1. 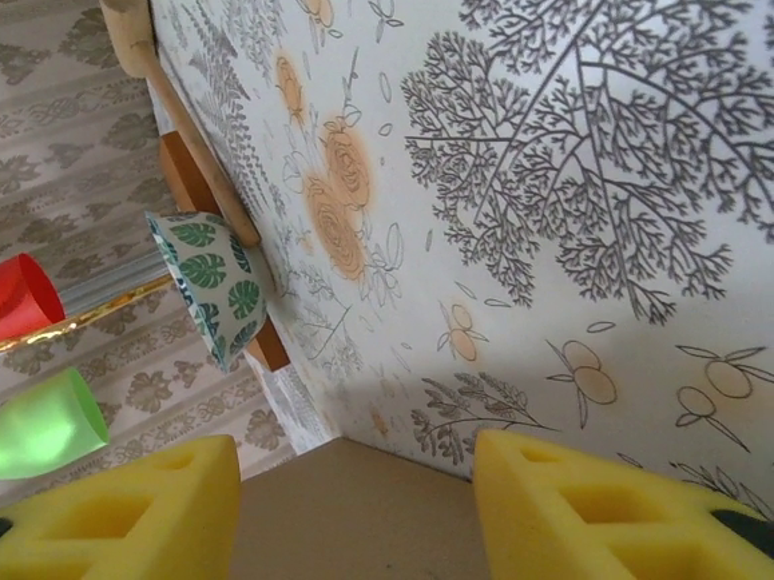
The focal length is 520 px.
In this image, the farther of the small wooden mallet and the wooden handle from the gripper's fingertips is the small wooden mallet.
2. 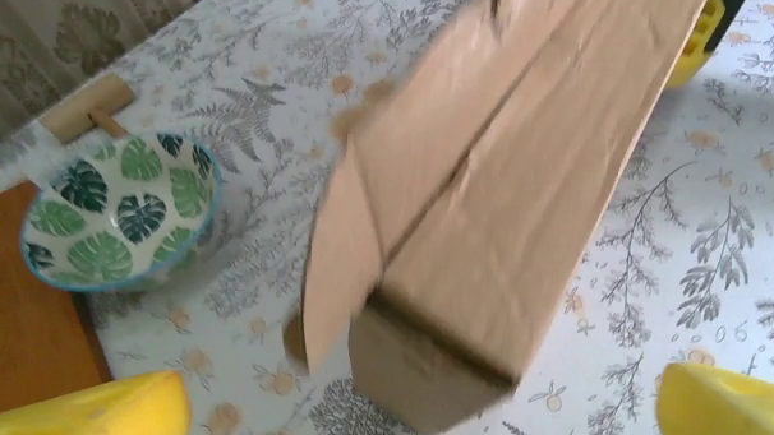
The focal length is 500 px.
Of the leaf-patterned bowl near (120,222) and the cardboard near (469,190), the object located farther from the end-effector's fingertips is the leaf-patterned bowl.
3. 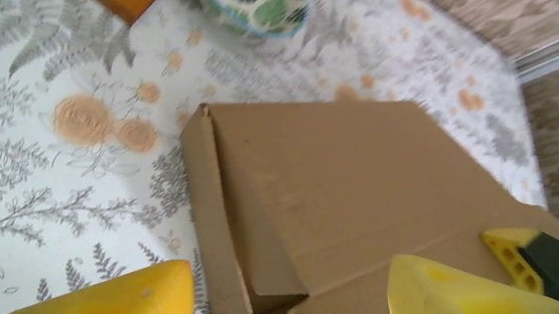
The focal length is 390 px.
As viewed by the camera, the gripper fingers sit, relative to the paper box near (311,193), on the left.
